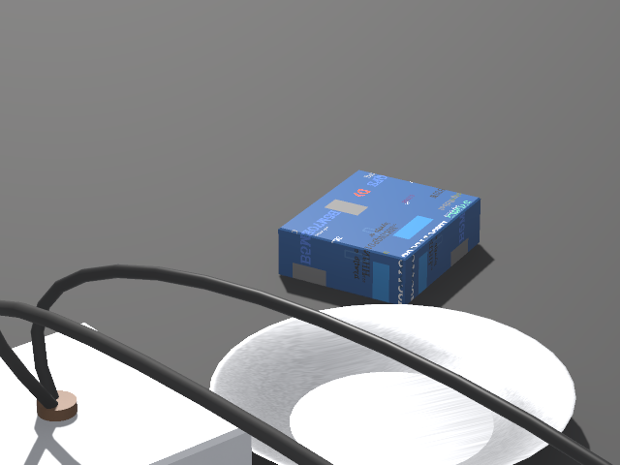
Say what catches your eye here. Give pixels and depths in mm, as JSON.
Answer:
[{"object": "plate", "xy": [391, 398], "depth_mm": 1004}]

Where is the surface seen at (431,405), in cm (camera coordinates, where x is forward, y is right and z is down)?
(99.9, 5.4, 7.7)

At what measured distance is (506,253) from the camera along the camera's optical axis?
45.10 inches

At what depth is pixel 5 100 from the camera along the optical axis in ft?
4.375

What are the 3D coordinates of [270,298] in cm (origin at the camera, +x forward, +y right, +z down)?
(80.7, -1.4, 2.4)

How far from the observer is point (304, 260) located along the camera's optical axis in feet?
3.648

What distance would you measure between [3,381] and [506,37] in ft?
1.950

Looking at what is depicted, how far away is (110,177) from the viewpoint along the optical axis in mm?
1232

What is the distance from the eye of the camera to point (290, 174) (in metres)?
1.235

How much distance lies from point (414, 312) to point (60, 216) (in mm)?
234

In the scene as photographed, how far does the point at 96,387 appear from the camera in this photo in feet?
2.996

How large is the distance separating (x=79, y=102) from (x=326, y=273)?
0.282m

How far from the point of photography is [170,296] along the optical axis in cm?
110.3

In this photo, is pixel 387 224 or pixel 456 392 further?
pixel 387 224

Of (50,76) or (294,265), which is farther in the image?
(50,76)

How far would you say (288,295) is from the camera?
110.4 centimetres

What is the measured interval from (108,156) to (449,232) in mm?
233

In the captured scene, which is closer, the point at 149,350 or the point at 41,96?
the point at 149,350
